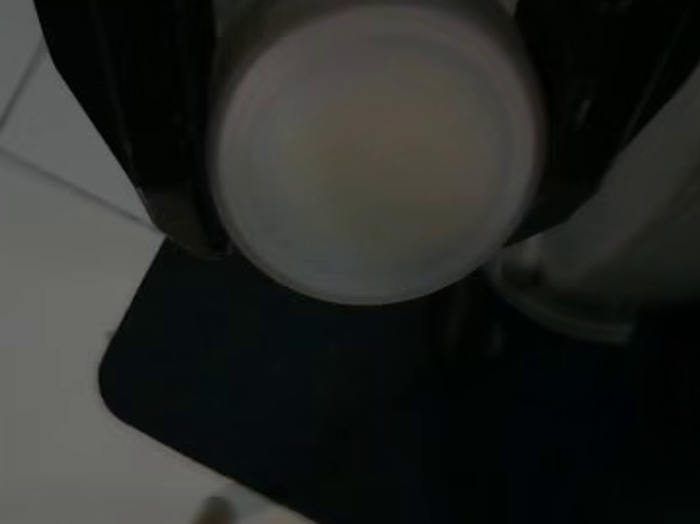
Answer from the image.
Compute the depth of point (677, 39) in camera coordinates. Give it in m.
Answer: That's 0.076 m.
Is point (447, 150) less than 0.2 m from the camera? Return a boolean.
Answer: true
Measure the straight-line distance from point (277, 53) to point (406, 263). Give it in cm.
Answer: About 2.8 cm.
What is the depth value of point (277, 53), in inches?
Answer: Point (277, 53) sits about 3.0 in away.
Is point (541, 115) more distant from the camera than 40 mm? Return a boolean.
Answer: true
